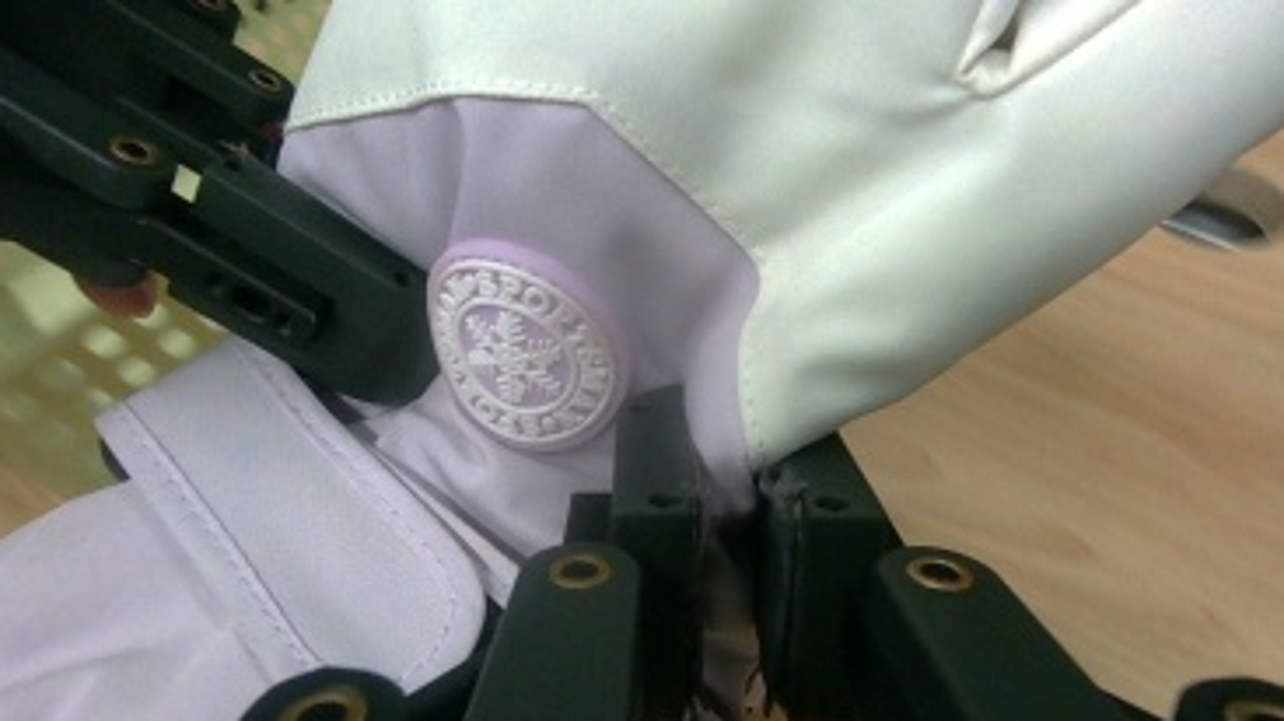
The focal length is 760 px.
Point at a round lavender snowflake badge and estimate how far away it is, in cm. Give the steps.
Location: (526, 348)
Endpoints: (434, 277), (601, 426)
Span in pixels = sqrt((601 - 434)**2 + (426 - 277)**2) = 224 px
Actual span ~ 2.7 cm
Distance from the camera = focal length * actual span / span in pixels = 760 * 2.7 / 224 = 9.2 cm
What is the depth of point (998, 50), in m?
0.068
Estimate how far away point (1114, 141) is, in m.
0.065
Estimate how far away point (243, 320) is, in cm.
9.8
